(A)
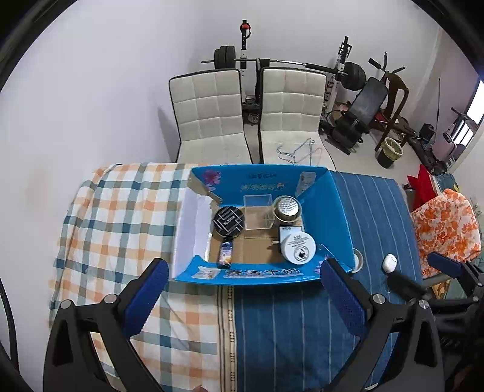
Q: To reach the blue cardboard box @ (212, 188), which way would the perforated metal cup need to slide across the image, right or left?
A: left
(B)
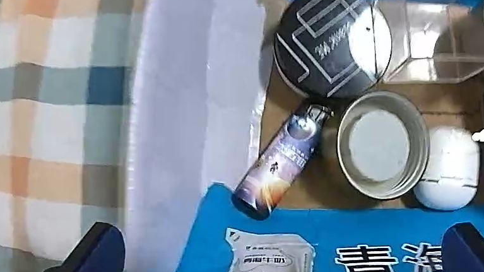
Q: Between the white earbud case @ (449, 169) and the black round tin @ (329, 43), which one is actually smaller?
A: the white earbud case
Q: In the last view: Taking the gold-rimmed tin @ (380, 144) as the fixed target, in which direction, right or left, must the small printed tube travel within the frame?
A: right
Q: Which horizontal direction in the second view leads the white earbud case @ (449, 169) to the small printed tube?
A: left
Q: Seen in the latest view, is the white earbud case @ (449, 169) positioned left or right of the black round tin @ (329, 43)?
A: right
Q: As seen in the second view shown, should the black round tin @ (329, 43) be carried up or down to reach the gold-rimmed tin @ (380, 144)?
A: down
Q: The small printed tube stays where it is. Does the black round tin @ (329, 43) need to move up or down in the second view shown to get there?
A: down
